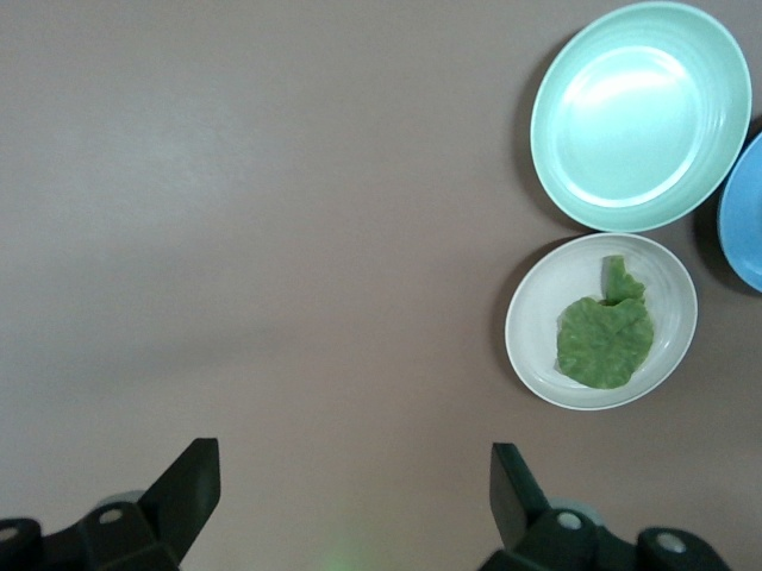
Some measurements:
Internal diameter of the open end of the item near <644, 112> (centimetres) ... 18.7 cm
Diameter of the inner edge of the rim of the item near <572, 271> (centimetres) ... 18.9 cm
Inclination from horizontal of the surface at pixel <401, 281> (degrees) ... 0 degrees
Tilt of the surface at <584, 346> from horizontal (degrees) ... 8 degrees
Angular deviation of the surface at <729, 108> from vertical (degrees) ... 49 degrees
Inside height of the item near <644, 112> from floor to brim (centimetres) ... 2.1 cm
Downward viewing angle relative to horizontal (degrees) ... 73 degrees
